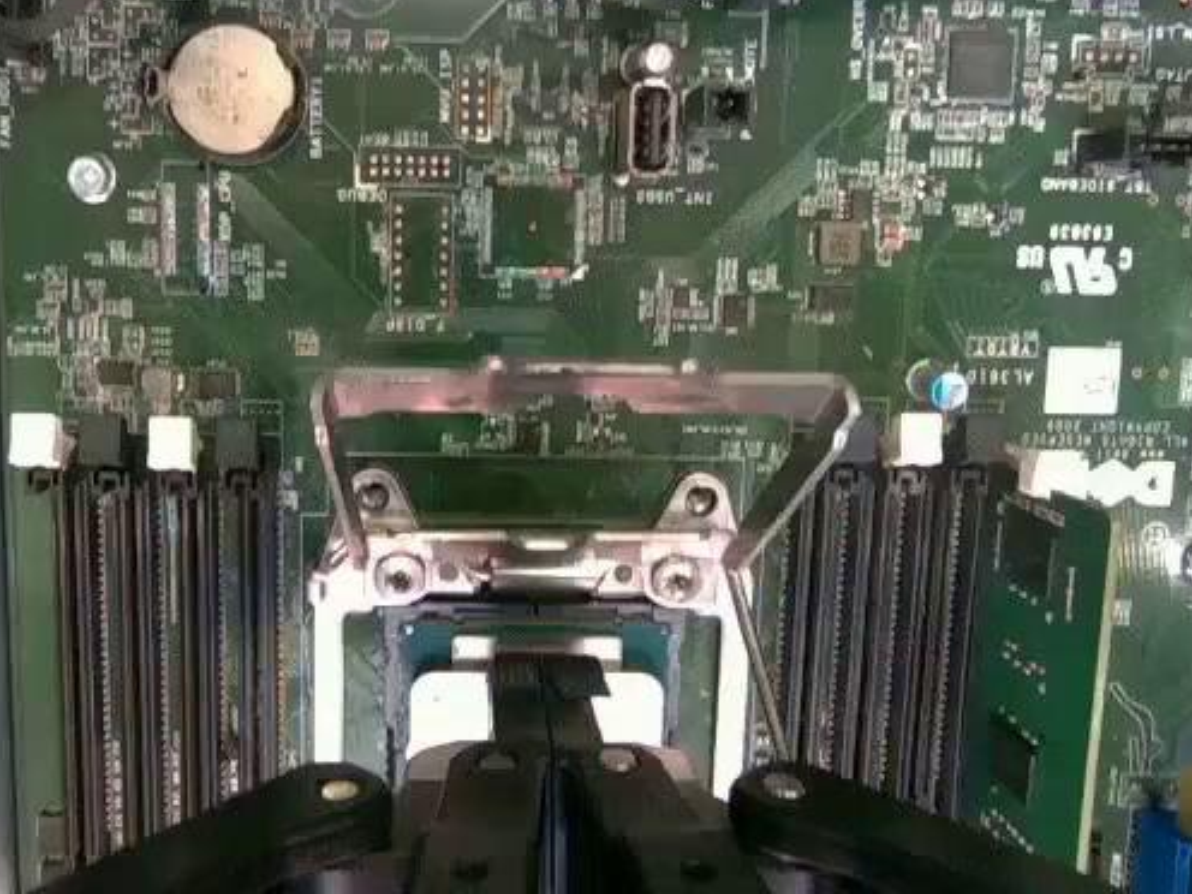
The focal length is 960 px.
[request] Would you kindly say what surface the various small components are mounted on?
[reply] A green circuit board
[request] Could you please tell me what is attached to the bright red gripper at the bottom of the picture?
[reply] The gripper at the bottom is actually black rather than red, and its tips are over the processor in the metal frame.
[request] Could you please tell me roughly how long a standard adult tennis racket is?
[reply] A standard adult tennis racket is about 27 inches, or roughly 69 centimetres, long.
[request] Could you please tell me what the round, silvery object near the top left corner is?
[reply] It is a coin cell battery sitting in its holder.
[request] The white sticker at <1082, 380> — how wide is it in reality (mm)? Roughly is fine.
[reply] 13
